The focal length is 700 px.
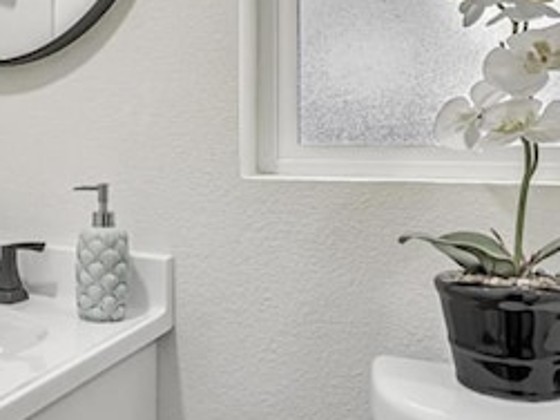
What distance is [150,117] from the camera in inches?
42.0

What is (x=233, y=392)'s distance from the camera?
1.06m

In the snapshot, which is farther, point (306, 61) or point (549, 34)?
point (306, 61)

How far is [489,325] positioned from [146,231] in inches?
19.9

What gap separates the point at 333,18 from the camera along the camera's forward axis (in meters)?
1.09

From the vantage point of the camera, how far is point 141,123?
107 centimetres

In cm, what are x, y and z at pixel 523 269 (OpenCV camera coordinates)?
(25, 6, 85)

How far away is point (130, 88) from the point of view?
1.07 metres

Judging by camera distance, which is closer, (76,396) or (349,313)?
(76,396)

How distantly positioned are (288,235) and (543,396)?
358mm

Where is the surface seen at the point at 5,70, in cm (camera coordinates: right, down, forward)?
(-47, -24, 113)

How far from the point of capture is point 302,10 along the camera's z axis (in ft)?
3.59

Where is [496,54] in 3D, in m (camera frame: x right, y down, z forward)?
(0.23, -0.17, 0.82)

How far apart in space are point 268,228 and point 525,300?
35 centimetres

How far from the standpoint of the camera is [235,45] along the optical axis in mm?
1030

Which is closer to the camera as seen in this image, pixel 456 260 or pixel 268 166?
pixel 456 260

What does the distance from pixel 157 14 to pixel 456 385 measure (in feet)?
2.13

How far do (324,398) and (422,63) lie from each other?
0.49 m

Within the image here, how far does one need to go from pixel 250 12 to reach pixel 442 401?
23.6 inches

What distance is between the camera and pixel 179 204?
3.48ft

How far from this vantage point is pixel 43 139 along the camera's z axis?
1.12 metres
